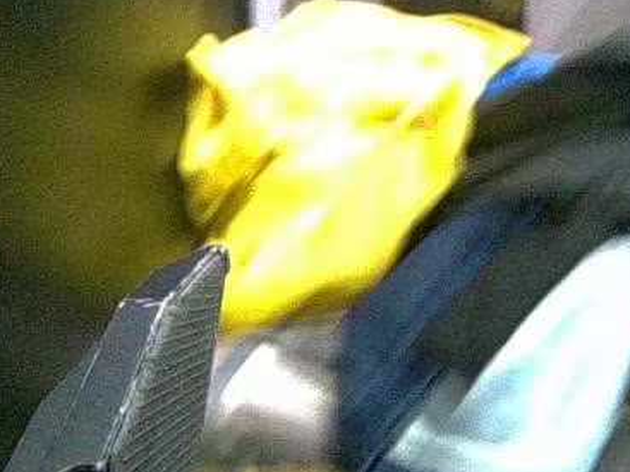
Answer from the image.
From where the picture was taken, the spot at x=598, y=441 is about 0.186m away.
The 3D distance between the spot at x=218, y=435 and the spot at x=598, y=441 comes to 0.132m.
Relative to the camera, the spot at x=42, y=424 sits at a depth of 0.073m.
From the camera's viewpoint, the farther of the spot at x=519, y=423 and the spot at x=426, y=213 is the spot at x=426, y=213.
